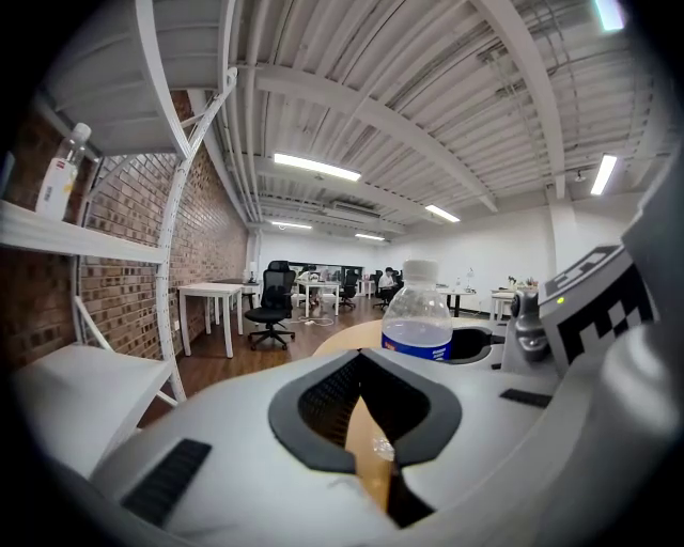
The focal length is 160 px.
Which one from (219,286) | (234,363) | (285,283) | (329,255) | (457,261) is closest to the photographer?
(234,363)

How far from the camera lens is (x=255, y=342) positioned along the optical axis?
165.8 centimetres

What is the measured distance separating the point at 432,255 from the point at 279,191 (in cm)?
428.1

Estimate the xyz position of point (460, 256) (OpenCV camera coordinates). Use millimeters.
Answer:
(2819, -372, 3649)

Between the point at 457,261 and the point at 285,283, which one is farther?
the point at 457,261

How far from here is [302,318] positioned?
2.86 meters

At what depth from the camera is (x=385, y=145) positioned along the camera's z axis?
1.91 m

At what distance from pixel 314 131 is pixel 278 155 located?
0.66 meters

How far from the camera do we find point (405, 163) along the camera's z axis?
7.389ft

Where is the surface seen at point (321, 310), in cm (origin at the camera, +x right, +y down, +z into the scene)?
(-64.8, 88.6, 356.9)

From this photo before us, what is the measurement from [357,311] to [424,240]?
9.472ft

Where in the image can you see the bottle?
[418,322]

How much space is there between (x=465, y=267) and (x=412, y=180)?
2.51 metres

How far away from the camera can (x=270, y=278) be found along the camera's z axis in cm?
207.0

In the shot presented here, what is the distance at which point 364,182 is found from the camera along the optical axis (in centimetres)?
289.1

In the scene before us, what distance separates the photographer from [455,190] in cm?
279.1

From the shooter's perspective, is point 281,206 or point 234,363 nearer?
point 234,363

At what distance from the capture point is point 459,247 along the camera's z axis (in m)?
3.68
